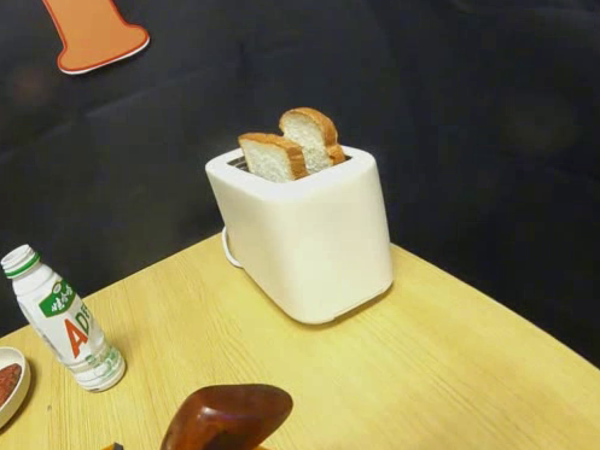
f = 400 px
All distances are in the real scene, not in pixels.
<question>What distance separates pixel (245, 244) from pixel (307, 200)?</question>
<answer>5.7 inches</answer>
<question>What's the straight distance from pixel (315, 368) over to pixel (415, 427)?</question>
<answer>4.5 inches</answer>
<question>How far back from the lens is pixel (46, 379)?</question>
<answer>14.6 inches</answer>
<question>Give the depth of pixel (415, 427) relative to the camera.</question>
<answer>9.4 inches</answer>
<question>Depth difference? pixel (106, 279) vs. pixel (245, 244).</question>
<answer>8.4 inches</answer>
